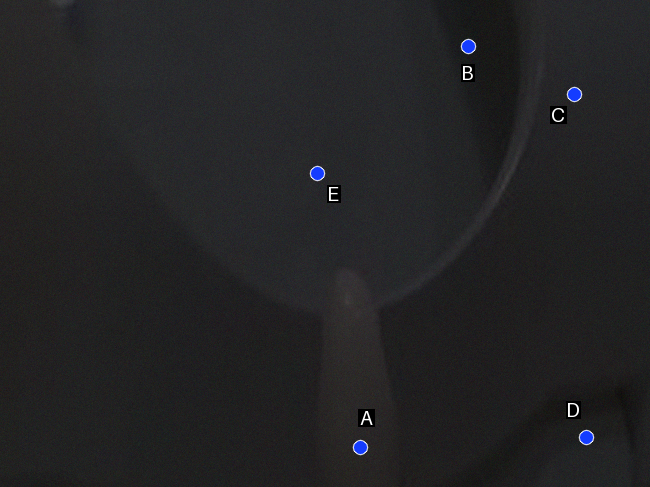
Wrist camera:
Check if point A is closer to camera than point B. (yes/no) Yes
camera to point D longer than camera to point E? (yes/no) No
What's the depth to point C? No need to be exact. About 341 millimeters
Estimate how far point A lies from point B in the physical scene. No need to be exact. About 267 millimeters
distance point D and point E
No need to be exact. About 154 millimeters
